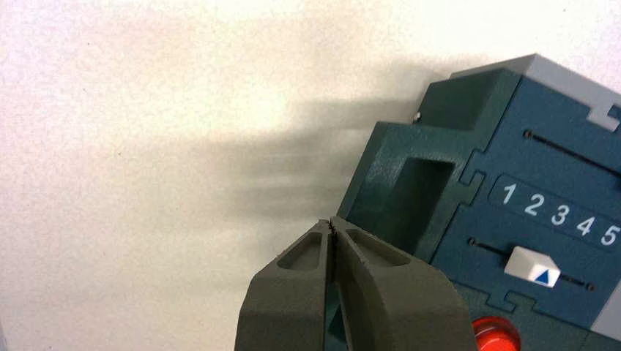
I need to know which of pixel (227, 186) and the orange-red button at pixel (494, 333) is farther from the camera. pixel (227, 186)
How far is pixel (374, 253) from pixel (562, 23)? 24 cm
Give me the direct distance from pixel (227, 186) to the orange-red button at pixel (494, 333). 18 cm
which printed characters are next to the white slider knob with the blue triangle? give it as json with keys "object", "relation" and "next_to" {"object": "numbers 1 to 5", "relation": "next to", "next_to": "white slider knob"}
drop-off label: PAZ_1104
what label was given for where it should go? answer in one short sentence the drop-off label is PAZ_1104.
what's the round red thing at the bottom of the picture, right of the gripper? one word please button
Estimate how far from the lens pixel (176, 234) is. 23 cm
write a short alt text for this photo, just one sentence a dark gripper hovers by a dark blue-green task board on a pale, speckled surface.
